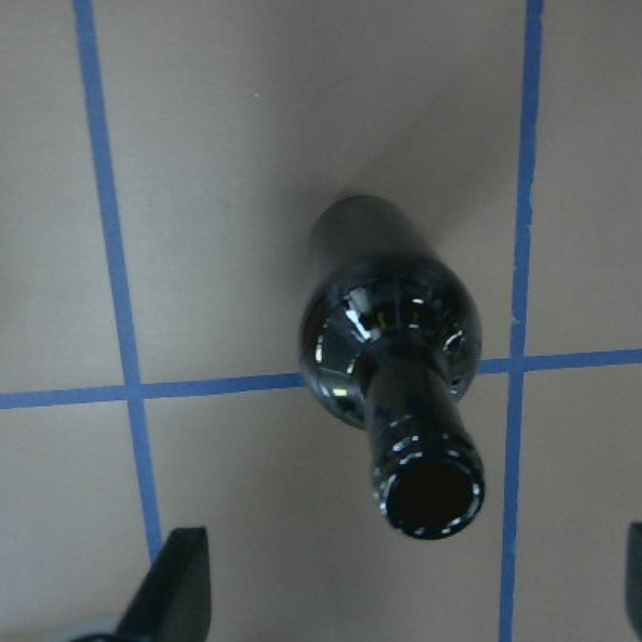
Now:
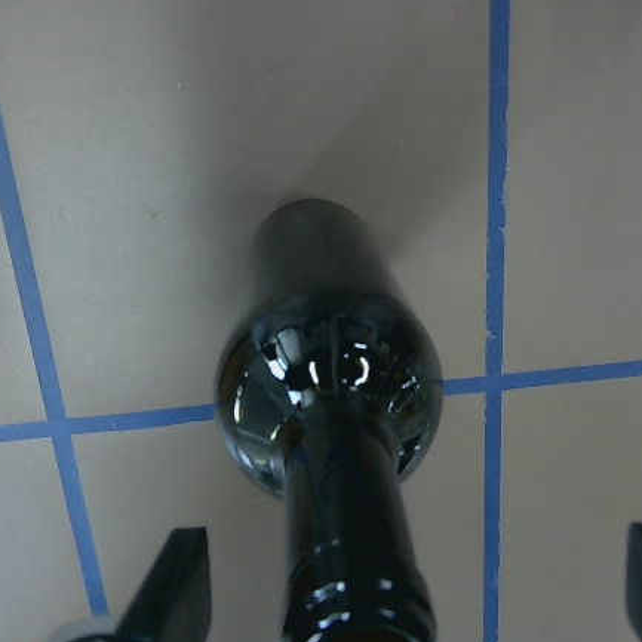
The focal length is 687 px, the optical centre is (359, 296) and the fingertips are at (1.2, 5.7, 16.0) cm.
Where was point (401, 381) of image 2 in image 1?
[448, 331]
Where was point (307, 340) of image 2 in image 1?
[375, 295]
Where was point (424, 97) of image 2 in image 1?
[464, 110]
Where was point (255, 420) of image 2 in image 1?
[335, 359]
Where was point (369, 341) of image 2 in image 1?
[426, 297]
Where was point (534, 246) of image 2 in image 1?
[556, 243]
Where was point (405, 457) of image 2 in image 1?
[449, 393]
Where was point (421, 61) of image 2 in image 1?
[463, 79]
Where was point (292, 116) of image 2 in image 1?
[350, 124]
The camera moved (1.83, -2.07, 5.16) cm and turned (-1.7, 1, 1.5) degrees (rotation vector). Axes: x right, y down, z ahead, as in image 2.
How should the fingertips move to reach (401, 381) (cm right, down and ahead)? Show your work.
Match in image 1: (448, 331)
Lens distortion: small
Corrected for the turn = (448, 331) rotated by (1.7, -1, -1.5) degrees = (436, 308)
Shift in y = 308 - 381 = -73 px
Pixels from centre = 308 - 296 = 12 px
Depth = (focal length × move down - pixels from centre × move ahead) / shift = (687 × (-2.07) - 12 × 5.16) / (-73) = (-1422.09 - 61.92) / (-73) = -1484.01 / (-73) = 20.3 cm
Right of the camera = (x - centre x) × depth / focal length = (401 - 359) × 20.3 / 687 = 1.2 cm
Down from the camera = (y - centre y) × depth / focal length = (381 - 296) × 20.3 / 687 = 2.5 cm
Offset = (right, down, depth) - fingertips = (1.2, 2.5, 20.3) - (1.2, 5.7, 16.0) = (0.0, -3.2, 4.3) cm
Between the fingers? no
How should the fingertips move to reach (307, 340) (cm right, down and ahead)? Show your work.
Match in image 1: (375, 295)
Lens distortion: small
Corrected for the turn = (375, 295) rotated by (1.7, -1, -1.5) degrees = (363, 274)
Shift in y = 274 - 340 = -66 px
Pixels from centre = 274 - 296 = -22 px
Depth = (focal length × move down - pixels from centre × move ahead) / shift = (687 × (-2.07) - (-22) × 5.16) / (-66) = (-1422.09 - (-113.52)) / (-66) = -1308.57 / (-66) = 19.8 cm
Right of the camera = (x - centre x) × depth / focal length = (307 - 359) × 19.8 / 687 = -1.5 cm
Down from the camera = (y - centre y) × depth / focal length = (340 - 296) × 19.8 / 687 = 1.3 cm
Offset = (right, down, depth) - fingertips = (-1.5, 1.3, 19.8) - (1.2, 5.7, 16.0) = (-2.7, -4.4, 3.8) cm
Between the fingers? no
